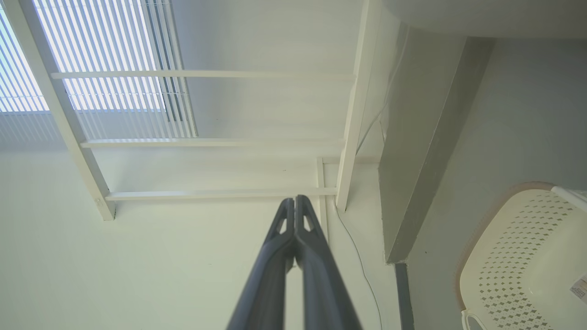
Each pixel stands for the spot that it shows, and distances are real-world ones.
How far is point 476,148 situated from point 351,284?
0.620 metres

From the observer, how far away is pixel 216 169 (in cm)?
93.2

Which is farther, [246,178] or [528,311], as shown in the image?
[246,178]

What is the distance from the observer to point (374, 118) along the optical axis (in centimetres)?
96.8

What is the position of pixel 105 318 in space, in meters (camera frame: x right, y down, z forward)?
(-0.658, 0.479, 0.748)

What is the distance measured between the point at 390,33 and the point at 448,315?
0.994 metres

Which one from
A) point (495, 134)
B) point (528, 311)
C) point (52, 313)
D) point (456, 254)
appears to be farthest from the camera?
point (52, 313)

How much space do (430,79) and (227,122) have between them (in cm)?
78.1

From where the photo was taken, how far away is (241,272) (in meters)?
0.842

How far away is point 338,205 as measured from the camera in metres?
0.916

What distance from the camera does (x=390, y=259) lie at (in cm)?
89.2

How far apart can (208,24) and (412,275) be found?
122.0cm

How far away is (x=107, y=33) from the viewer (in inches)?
24.63

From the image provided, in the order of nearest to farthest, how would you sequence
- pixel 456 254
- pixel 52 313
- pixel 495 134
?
1. pixel 495 134
2. pixel 456 254
3. pixel 52 313

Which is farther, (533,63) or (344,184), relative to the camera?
(344,184)

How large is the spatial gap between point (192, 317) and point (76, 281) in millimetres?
446

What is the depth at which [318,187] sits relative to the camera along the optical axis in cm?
93.3

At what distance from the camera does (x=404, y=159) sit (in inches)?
30.76

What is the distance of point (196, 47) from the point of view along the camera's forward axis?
83.2 centimetres

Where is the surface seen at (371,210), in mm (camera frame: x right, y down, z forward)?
(333, 119, 950)

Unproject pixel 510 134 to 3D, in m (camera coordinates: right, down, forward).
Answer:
(0.491, -0.108, 0.481)

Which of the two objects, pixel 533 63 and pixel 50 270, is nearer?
pixel 533 63

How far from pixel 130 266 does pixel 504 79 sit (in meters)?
1.256
